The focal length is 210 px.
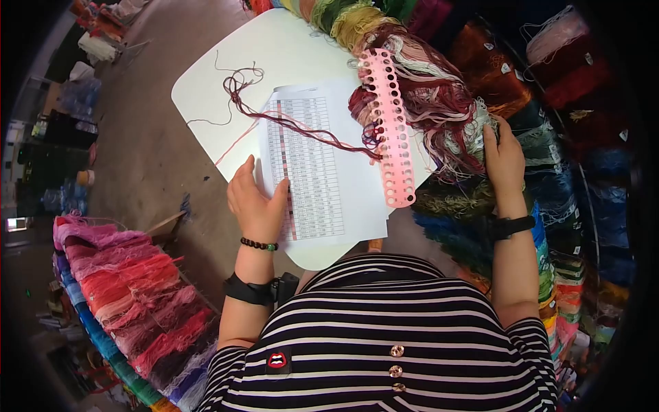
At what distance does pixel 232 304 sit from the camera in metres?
0.304

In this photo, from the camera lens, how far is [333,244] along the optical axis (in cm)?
37.6

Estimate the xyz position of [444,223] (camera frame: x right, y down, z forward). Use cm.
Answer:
(39.1, 4.9, 59.3)

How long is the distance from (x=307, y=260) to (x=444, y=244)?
64.4 cm

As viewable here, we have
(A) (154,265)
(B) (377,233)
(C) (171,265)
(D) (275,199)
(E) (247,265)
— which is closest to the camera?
(E) (247,265)

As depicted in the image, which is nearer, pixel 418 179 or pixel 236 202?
pixel 236 202

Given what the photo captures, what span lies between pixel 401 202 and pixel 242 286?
30.6 cm

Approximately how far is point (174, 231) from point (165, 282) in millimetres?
728

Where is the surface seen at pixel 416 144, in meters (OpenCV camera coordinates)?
(0.184, -0.123, 0.369)

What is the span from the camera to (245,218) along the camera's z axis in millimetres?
320

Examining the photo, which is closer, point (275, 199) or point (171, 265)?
point (275, 199)

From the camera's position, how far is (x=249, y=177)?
32.5 cm

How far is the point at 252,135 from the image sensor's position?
36.7 cm

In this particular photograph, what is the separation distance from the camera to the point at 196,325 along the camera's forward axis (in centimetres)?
74.1

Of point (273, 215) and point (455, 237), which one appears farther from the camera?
point (455, 237)

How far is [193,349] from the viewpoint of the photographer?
62.8cm

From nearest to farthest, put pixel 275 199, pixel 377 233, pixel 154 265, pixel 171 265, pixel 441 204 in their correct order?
pixel 275 199
pixel 377 233
pixel 441 204
pixel 154 265
pixel 171 265

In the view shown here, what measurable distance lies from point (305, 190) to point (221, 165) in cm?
17.5

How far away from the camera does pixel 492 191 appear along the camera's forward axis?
0.956 feet

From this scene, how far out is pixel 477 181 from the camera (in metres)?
0.317

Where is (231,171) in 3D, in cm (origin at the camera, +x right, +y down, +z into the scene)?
(-17.1, -6.9, 37.0)

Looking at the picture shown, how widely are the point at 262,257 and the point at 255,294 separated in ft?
0.200

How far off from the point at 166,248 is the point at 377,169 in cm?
178.8
